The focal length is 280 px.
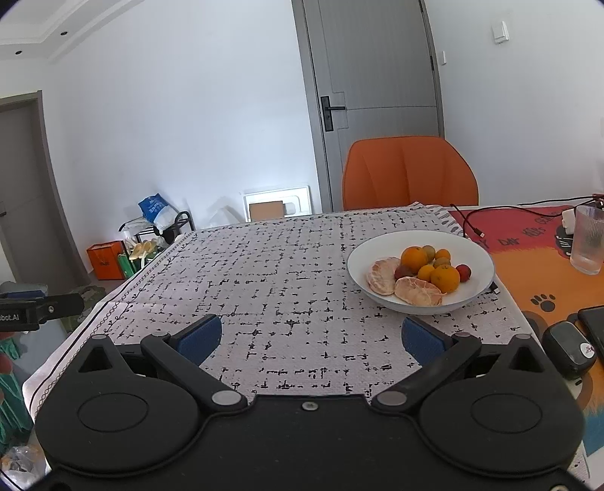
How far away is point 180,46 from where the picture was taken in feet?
4.825

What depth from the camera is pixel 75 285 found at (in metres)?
2.136

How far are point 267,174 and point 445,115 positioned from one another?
1278 millimetres

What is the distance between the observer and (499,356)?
0.066 meters

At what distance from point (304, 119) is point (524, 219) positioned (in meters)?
1.504

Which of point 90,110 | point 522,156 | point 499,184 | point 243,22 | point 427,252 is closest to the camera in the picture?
point 427,252

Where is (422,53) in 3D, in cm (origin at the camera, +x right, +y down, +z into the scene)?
(73.9, -128.9, 141.7)

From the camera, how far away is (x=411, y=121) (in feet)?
5.347

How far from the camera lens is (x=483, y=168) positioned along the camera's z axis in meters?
1.207

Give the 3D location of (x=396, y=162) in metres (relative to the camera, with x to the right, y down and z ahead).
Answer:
(0.291, -0.294, 0.894)

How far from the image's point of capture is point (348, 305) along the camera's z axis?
1.179ft

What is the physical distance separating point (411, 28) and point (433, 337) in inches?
80.33

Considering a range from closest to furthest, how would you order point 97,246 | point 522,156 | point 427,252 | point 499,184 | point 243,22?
1. point 427,252
2. point 522,156
3. point 499,184
4. point 243,22
5. point 97,246

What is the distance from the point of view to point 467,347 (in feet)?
0.246

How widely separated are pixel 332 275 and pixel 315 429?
15.19 inches

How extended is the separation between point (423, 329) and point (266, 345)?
24.0 cm

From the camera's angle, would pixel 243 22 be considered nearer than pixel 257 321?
No

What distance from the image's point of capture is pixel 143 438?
0.122 feet

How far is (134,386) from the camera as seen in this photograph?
52 millimetres

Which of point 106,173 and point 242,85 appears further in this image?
point 106,173

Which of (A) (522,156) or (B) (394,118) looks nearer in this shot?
(A) (522,156)

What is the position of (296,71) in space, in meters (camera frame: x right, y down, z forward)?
(-0.092, -1.139, 1.555)

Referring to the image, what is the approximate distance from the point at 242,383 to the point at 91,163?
2643mm
